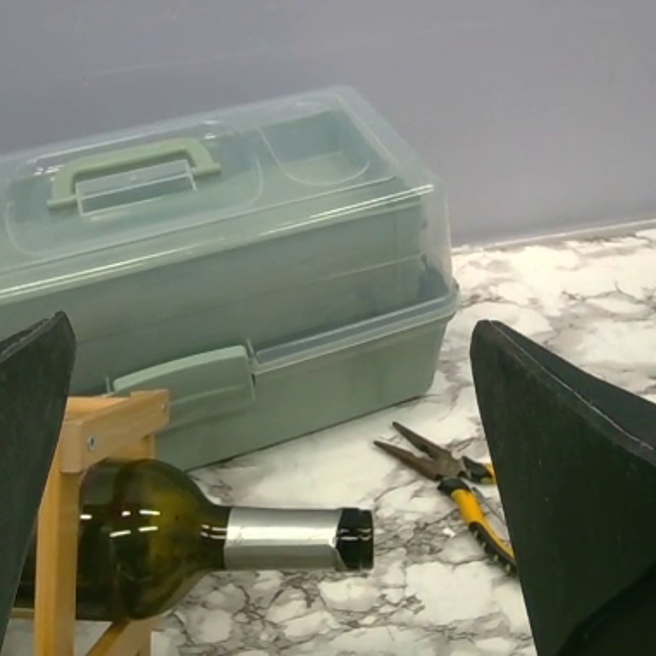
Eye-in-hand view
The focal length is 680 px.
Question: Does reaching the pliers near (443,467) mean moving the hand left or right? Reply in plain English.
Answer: To grasp the pliers near (443,467), the jaws have to slide right.

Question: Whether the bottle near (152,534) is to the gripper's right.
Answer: no

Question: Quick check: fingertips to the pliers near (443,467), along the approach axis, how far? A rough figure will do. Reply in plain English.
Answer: Moving straight along its axis, the tool tip reaches the level of the pliers near (443,467) after 0.12 m.

